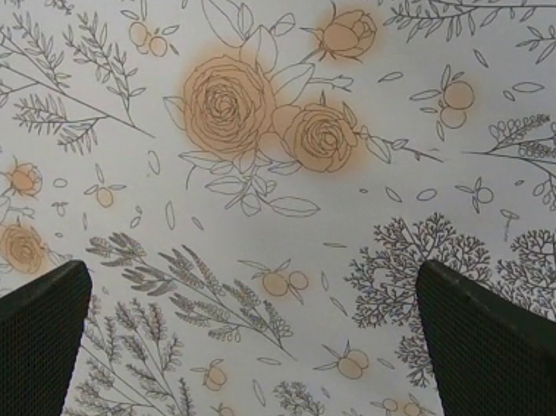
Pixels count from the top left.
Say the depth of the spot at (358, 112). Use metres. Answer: 0.214 metres
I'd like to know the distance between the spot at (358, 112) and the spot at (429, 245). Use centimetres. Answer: 5.7 centimetres
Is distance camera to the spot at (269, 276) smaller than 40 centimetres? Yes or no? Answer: Yes
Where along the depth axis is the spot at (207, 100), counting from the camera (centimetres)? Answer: 23.3 centimetres
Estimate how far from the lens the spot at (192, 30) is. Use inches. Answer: 8.9 inches
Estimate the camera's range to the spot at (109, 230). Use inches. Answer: 10.6 inches
